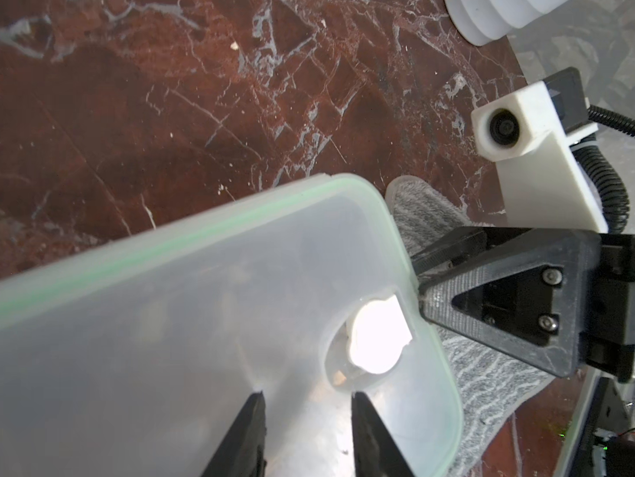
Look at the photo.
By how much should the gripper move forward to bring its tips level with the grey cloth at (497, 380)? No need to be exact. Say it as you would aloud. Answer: twelve centimetres
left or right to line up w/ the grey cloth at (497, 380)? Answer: right
